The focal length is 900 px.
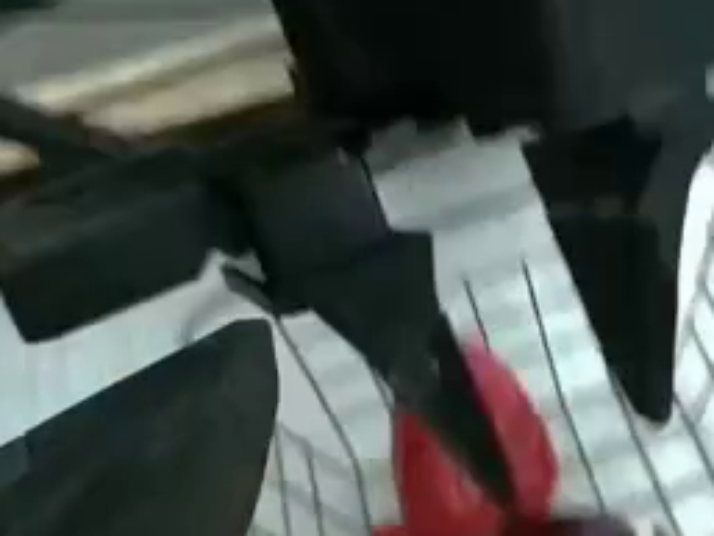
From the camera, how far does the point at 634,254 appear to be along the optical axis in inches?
7.98

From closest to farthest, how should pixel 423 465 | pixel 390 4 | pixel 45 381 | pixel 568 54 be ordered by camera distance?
pixel 568 54 → pixel 390 4 → pixel 423 465 → pixel 45 381

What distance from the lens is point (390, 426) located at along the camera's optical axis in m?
0.453

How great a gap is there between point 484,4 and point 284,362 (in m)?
0.372

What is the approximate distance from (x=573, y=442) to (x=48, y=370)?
29.6 cm

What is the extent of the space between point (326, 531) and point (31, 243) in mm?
310

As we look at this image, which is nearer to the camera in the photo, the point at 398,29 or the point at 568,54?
the point at 568,54

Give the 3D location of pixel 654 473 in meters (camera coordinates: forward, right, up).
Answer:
(0.398, 0.135, -0.093)

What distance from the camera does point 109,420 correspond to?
82mm

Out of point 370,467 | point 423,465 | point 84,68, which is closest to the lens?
point 423,465

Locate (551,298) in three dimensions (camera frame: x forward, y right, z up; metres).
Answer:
(0.472, 0.105, -0.016)

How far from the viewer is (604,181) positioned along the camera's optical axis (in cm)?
20.1

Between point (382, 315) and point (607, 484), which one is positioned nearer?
point (382, 315)

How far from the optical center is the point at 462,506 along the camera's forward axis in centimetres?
35.6

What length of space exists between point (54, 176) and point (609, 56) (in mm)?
533

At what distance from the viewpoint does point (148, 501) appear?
0.262 feet

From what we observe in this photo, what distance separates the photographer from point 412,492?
1.203 feet

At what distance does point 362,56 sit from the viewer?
0.166 m

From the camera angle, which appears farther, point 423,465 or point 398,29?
point 423,465

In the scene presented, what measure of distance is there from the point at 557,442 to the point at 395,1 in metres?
0.310

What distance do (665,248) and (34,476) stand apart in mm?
158

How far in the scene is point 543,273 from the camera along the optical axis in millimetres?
484

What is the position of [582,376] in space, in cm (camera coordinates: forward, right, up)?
(44.0, 11.3, -5.4)
